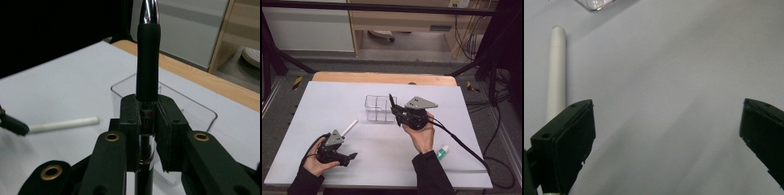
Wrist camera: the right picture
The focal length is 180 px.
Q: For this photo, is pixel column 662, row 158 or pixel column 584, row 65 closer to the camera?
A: Pixel column 662, row 158
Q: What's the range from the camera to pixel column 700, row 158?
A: About 5 inches
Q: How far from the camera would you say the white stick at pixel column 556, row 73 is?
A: About 5 inches
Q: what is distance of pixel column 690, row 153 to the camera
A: About 5 inches
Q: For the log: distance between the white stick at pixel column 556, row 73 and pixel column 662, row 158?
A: About 4 inches
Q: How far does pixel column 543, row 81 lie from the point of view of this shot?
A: About 6 inches
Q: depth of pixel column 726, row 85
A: About 6 inches
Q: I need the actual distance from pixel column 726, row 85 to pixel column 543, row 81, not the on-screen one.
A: About 6 inches
